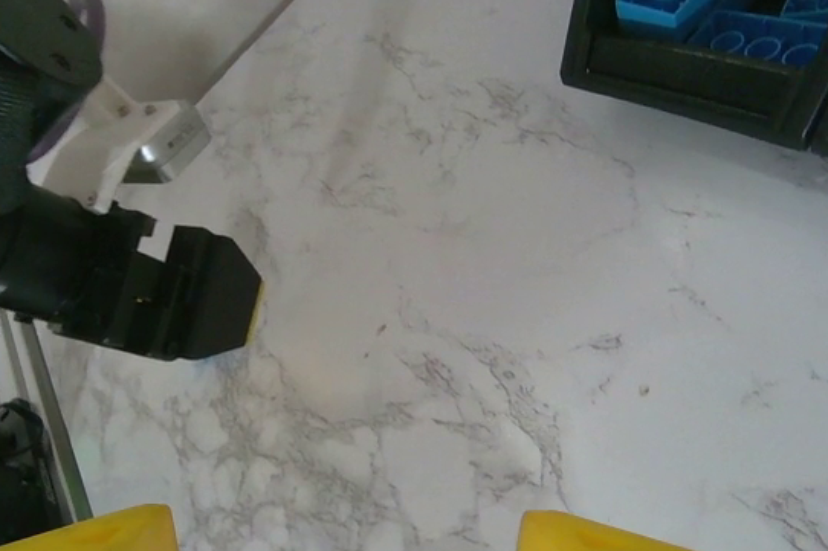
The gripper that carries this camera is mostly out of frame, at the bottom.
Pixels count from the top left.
Relative to the claw's center line in the wrist camera, how far up or down is the stray blue lego at (665, 3) (metres)? Roughly is fine. Reply in plain English. The TCP, moving up or down in the tool frame to center on the stray blue lego at (665, 3), needs to go 0.08 m up.
Test item: indicate whether the stray blue lego at (665, 3) is located left or right of the gripper. Reply in plain English. To grasp the stray blue lego at (665, 3), the jaws have to slide right.
If the gripper moves 0.1 m in the direction it points, is it still short of the stray blue lego at (665, 3), or not? Yes
